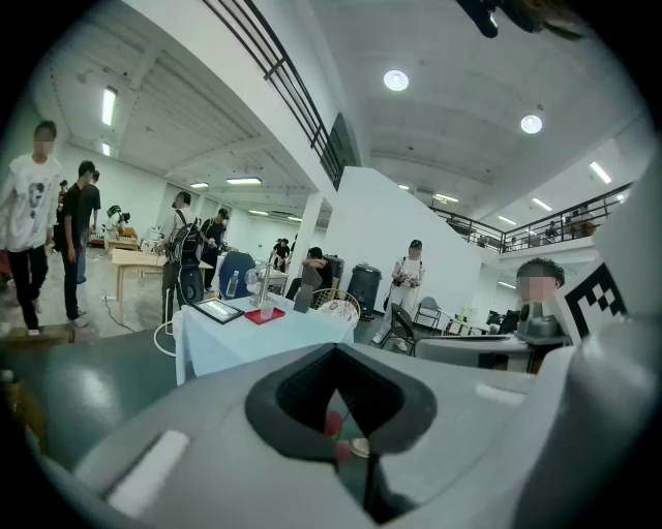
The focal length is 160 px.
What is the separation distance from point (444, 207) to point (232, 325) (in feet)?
27.798

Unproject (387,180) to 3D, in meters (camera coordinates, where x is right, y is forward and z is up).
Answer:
(1.385, 3.542, 2.164)

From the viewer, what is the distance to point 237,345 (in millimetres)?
444

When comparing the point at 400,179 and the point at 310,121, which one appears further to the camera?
the point at 400,179

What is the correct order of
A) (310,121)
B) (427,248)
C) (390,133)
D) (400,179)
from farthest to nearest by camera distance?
(400,179) → (390,133) → (427,248) → (310,121)

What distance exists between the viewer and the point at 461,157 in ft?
12.011

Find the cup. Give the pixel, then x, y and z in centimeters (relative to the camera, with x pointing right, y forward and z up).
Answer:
(266,306), at (-30.2, 67.1, -18.7)

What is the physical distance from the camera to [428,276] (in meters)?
3.276

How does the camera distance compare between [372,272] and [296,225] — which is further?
[296,225]

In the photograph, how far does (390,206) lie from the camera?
3.512 m

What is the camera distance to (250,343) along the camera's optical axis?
48.1 centimetres

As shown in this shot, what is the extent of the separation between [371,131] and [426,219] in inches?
139.46

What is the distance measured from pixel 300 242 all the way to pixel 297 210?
2.128m

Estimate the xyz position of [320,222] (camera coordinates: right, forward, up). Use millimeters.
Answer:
(-472, 5835, 1651)

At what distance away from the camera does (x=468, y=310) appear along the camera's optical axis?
4.574ft

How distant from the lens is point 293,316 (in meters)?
0.812

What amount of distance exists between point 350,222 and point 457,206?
6248mm

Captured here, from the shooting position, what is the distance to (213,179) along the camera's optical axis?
147.37 inches
